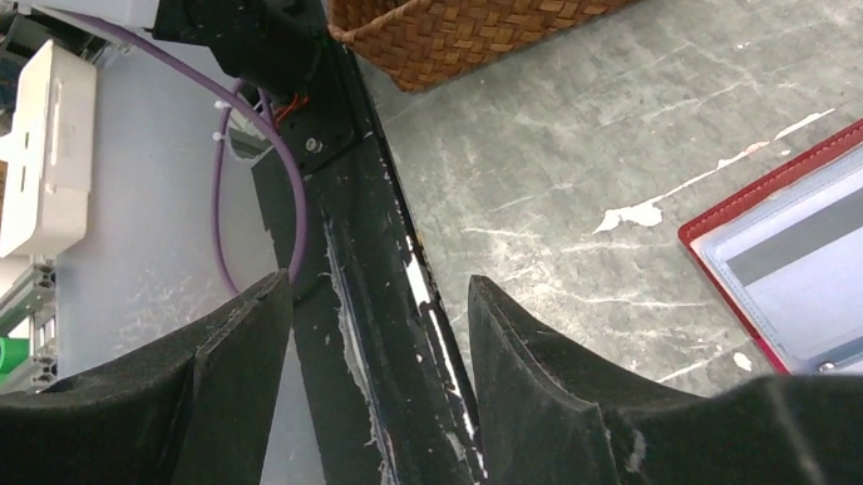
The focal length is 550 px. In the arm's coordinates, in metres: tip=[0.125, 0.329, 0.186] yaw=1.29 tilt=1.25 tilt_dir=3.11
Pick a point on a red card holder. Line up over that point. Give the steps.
Red card holder: pixel (788, 171)
Where the gripper would land: (590, 332)
Gap right in the image: about 0.097 m
Gap up in the image: about 0.064 m
Image right, in the arm's axes = (cos(yaw), sin(yaw)) = (cos(1.29), sin(1.29)) = (0.277, 0.961)
Image up, in the arm's axes = (-sin(yaw), cos(yaw)) = (-0.961, 0.277)
Move = gap right * image right + gap up * image up = 0.097 * (0.277, 0.961) + 0.064 * (-0.961, 0.277) = (-0.035, 0.111) m
Goal = tip + move = (0.125, 0.329) + (-0.035, 0.111) = (0.090, 0.440) m
Length of the move = sqrt((-0.035)^2 + 0.111^2) = 0.116 m
Already lined up (within 0.02 m)? 0.116 >= 0.02, so no
